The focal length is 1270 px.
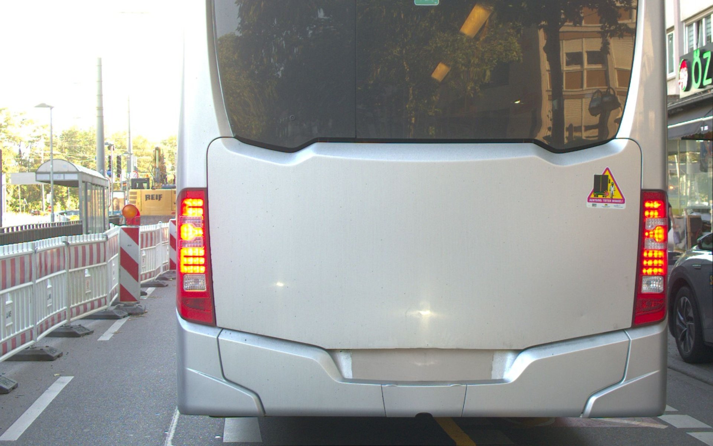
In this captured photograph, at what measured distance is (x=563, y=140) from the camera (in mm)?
6246

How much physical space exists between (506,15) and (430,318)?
1.54 m

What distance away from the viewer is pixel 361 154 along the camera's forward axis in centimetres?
629

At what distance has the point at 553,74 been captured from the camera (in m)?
6.28

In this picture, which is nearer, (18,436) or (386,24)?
(386,24)

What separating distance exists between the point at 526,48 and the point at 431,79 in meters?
0.50

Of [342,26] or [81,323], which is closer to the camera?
[342,26]

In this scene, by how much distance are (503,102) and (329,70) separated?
0.87 meters

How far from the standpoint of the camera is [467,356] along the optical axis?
6.27m

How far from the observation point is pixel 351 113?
20.6ft

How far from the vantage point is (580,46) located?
6274 millimetres

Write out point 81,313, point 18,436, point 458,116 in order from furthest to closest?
point 81,313 > point 18,436 > point 458,116

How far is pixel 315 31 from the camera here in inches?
247

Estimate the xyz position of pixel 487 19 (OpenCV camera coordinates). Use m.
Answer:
(0.66, -0.97, 6.28)

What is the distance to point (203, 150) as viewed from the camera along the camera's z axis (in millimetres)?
6295

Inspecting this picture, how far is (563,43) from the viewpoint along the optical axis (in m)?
6.26

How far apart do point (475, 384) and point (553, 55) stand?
5.43ft

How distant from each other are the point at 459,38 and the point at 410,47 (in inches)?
9.7

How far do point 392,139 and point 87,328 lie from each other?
885cm

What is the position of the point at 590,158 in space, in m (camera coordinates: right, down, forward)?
(1.17, -0.29, 6.29)

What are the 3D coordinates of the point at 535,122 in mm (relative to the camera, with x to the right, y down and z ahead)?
(895, -472, 6288)

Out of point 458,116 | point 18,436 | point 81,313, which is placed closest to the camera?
point 458,116

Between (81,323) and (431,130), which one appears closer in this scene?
(431,130)
